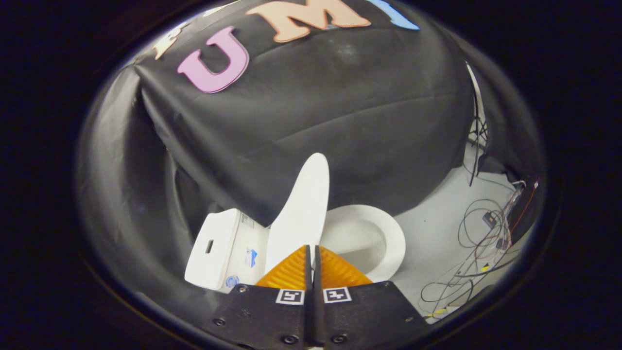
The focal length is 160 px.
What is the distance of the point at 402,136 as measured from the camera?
37.7 centimetres

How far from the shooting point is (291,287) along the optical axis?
0.07 m

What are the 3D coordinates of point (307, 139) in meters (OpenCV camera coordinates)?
(-0.020, -0.110, 0.374)

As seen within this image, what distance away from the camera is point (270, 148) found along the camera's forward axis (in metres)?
0.39

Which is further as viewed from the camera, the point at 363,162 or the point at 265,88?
the point at 363,162

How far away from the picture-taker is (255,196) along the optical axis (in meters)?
0.47

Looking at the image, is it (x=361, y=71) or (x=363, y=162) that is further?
(x=363, y=162)

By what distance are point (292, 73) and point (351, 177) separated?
0.36 metres

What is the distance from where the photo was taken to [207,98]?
0.913ft

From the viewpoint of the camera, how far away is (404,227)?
1.250 feet

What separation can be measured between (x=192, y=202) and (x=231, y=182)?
0.16 meters

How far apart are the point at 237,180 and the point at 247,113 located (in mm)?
225

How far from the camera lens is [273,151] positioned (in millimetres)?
390

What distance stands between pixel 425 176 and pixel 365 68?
421 millimetres

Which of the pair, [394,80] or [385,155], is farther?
[385,155]

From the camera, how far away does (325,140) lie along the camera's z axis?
378 mm

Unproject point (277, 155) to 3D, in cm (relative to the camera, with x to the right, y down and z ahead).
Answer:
(-10.0, -6.8, 39.8)

